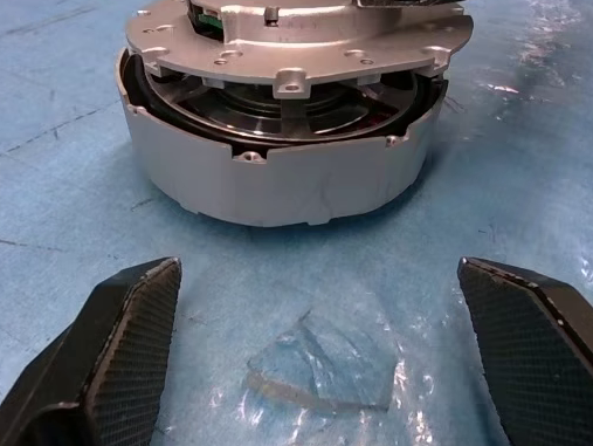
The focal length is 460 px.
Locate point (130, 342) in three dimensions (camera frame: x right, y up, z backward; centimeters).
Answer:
(-2.7, -2.0, -7.4)

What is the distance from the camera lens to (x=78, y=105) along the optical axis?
0.587 ft

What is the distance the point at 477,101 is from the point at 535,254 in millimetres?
83

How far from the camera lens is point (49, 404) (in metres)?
0.057

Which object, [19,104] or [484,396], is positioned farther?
[19,104]

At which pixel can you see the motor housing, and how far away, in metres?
[276,170], 0.110 metres

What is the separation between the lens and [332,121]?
11.5 cm

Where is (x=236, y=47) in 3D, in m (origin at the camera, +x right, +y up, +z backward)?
(-0.015, 0.043, -0.113)

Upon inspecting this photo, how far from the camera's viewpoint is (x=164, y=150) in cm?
11.4

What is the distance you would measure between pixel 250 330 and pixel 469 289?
52 mm

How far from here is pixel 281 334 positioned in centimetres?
11.0

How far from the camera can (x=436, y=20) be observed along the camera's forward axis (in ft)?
0.415

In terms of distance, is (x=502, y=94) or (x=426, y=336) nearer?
(x=426, y=336)

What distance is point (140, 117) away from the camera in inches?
4.43

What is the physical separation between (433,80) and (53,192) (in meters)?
0.119

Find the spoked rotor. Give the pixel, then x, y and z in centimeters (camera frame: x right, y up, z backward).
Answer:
(282, 108), at (-0.3, 2.8, -11.3)

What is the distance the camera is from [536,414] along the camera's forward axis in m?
0.075

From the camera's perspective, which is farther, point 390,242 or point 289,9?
point 390,242

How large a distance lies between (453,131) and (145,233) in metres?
0.117
